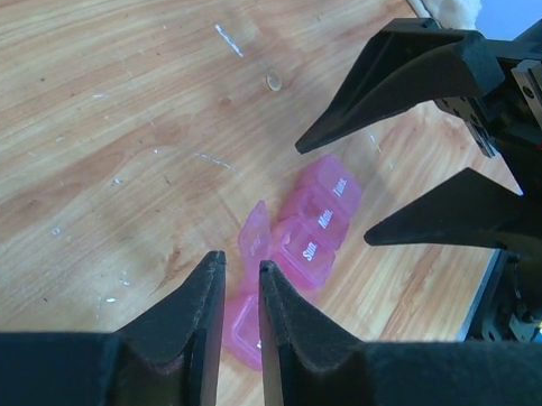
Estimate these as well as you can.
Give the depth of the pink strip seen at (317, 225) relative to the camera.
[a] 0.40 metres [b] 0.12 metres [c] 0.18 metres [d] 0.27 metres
[d] 0.27 metres
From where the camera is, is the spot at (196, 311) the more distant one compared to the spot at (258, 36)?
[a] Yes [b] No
[b] No
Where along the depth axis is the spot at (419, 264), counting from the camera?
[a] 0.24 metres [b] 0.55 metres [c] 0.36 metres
[c] 0.36 metres
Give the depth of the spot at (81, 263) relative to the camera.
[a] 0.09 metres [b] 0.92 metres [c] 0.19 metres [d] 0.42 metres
[c] 0.19 metres
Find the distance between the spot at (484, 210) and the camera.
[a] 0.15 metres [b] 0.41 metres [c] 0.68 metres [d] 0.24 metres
[d] 0.24 metres
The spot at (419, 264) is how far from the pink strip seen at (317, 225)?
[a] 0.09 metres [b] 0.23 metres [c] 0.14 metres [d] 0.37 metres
[c] 0.14 metres
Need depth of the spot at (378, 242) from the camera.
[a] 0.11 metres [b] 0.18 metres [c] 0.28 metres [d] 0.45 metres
[c] 0.28 metres
